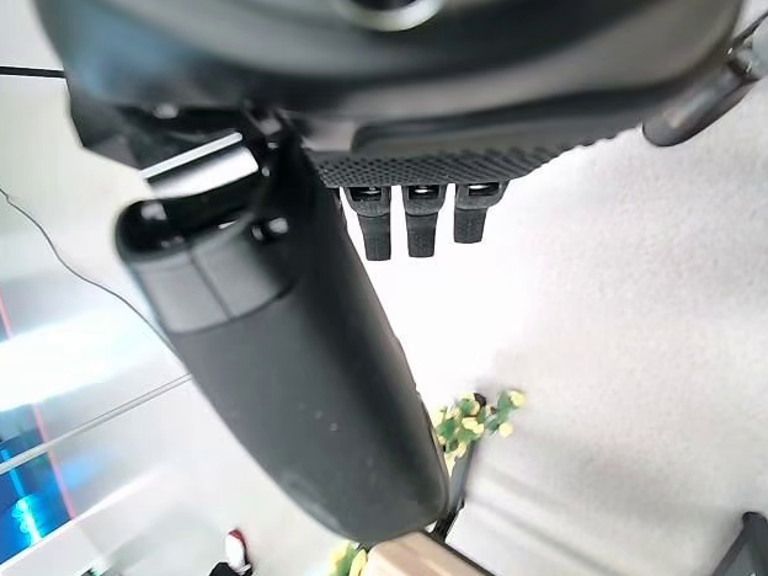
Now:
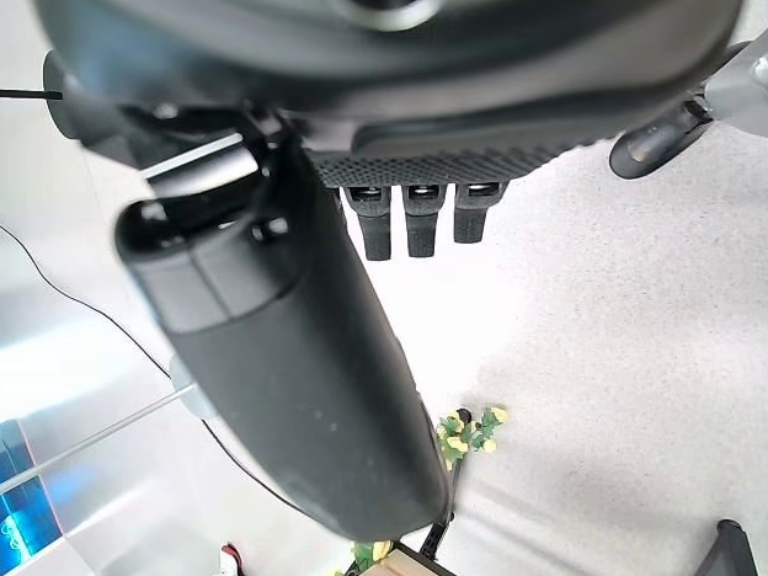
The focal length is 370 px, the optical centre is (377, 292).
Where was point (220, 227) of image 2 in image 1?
on the gripper
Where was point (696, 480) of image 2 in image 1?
[723, 469]
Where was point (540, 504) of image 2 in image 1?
[556, 492]
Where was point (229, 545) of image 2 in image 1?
[236, 530]
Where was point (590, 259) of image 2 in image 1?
[617, 234]
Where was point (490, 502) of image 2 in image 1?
[503, 490]
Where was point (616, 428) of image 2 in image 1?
[639, 414]
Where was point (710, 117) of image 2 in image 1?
[753, 76]
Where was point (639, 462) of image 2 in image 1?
[663, 449]
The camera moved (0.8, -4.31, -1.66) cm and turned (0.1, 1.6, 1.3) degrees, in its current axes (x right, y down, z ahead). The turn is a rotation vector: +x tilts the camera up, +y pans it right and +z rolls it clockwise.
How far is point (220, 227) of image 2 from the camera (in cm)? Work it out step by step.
Match in image 1: it moves with the camera, so can't triangulate
Depth by eye ≈ 4.7 cm
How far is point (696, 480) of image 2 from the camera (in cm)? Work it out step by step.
Match in image 1: (723, 469)
Lens distortion: small
With the camera's turn undone = (723, 469) rotated by (-0.1, -1.6, -1.3) degrees = (708, 458)
Shift in y = 458 − 480 = -22 px
Pixels from centre = 458 − 292 = 166 px
Depth = (focal length × move down − pixels from centre × move ahead) ÷ shift = (370 × (-4.31) − 166 × (-1.66)) ÷ (-22) = (-1594.7 − (-275.56)) ÷ (-22) = -1319.14 ÷ (-22) = 60.0 cm
